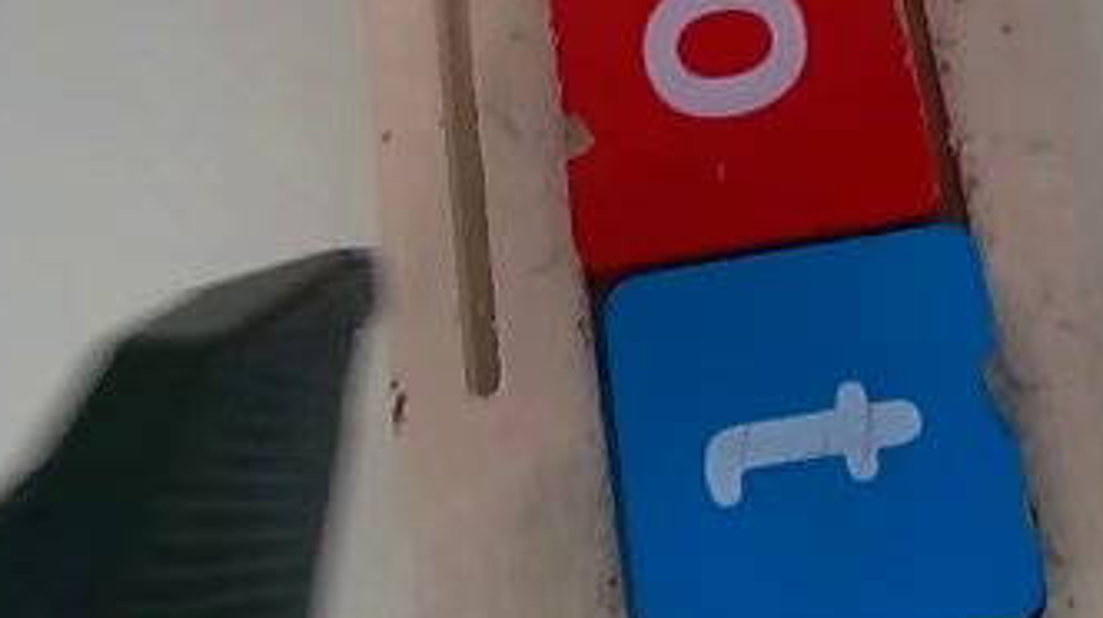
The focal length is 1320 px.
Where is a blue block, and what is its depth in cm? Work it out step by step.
Location: (815, 456)
Edges: (617, 493), (1004, 428)
Size in pixels = √((1004 − 617)² + (493 − 428)²) = 392 px
Physical size ≈ 2.9 cm
Distance from the camera = focal length × physical size ÷ size in pixels = 1320 × 2.9 ÷ 392 = 9.8 cm
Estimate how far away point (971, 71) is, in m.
0.11
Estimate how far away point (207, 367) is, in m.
0.07
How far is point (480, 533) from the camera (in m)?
0.10
